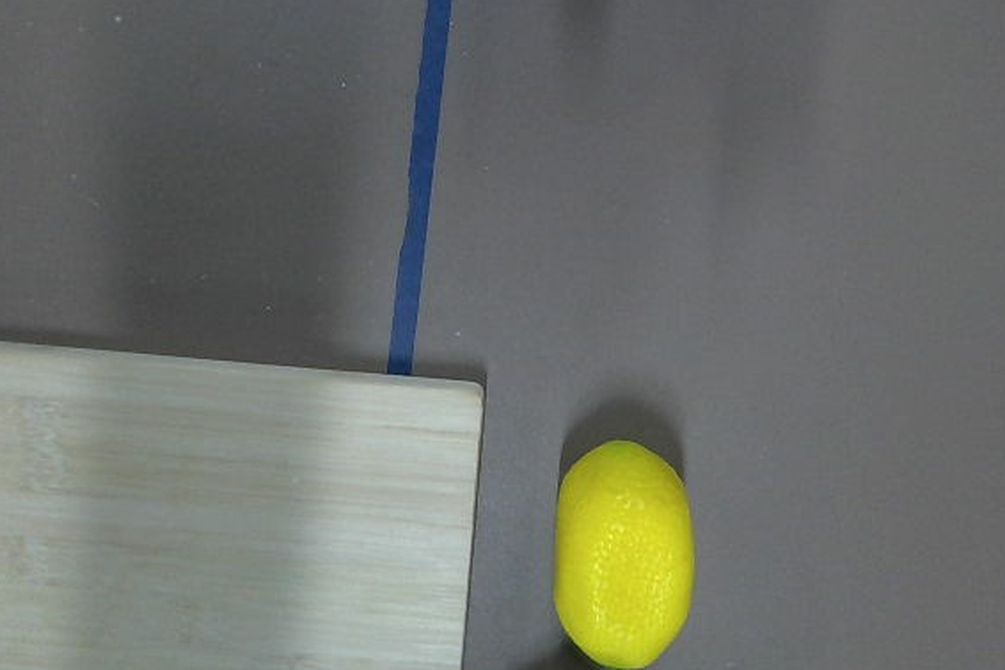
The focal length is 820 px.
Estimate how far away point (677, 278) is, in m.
0.334
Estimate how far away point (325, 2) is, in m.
0.323
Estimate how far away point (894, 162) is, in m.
0.332
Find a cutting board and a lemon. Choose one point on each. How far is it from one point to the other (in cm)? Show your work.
Cutting board: pixel (173, 512), depth ≈ 32.3 cm
Lemon: pixel (624, 534), depth ≈ 29.7 cm
Difference across the image ≈ 17.5 cm
Depth difference = 32.3 - 29.7 = 2.6 cm
Straight-line distance = √(difference across the image² + depth difference²) = √(17.5² + 2.6²) = 17.7 cm
